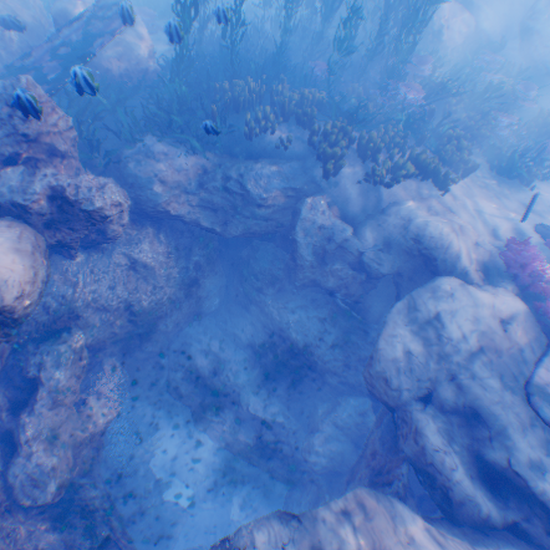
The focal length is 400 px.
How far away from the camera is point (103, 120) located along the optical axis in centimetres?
1027

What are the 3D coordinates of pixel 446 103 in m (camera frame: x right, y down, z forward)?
(6.01, -6.12, 14.17)

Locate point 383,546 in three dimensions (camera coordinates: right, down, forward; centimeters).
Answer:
(149, 377, 608)

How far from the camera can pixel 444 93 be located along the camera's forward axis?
13347mm

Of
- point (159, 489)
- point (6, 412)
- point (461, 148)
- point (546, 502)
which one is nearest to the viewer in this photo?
point (546, 502)

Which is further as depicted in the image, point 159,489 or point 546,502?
point 159,489

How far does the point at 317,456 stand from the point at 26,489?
659 cm

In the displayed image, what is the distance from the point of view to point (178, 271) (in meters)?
10.8

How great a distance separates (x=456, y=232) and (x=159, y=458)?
18.2 m

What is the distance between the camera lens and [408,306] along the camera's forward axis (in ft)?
29.2

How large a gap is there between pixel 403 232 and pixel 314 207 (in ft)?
7.31

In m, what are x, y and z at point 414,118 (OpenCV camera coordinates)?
(4.24, -4.82, 12.19)

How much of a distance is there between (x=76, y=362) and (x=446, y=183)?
992cm

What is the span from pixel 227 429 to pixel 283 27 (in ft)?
41.3

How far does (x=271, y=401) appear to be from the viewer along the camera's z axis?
41.3 ft

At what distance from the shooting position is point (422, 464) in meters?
7.80

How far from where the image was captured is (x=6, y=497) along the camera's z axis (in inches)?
279

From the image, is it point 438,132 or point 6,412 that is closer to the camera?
point 6,412

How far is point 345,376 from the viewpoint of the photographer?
11240 millimetres

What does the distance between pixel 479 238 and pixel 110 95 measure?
11.2 meters

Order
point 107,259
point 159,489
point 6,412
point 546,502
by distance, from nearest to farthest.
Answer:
point 546,502, point 6,412, point 107,259, point 159,489

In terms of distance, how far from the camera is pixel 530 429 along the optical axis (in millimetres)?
7610

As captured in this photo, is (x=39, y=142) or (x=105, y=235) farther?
(x=105, y=235)
